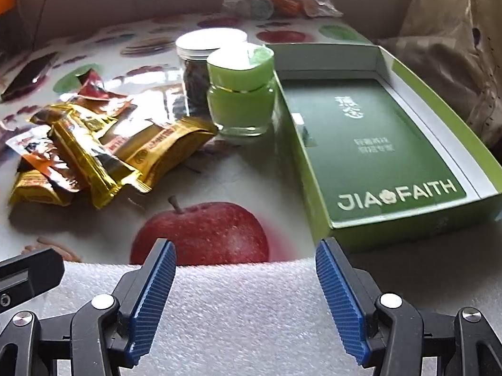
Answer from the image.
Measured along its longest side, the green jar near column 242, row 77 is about 3.0 inches.
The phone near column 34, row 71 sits 15.8 inches from the camera.
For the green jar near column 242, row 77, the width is 2.1 inches.
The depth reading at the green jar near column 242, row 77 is 8.0 inches.
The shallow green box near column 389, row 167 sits 8.0 inches from the camera.
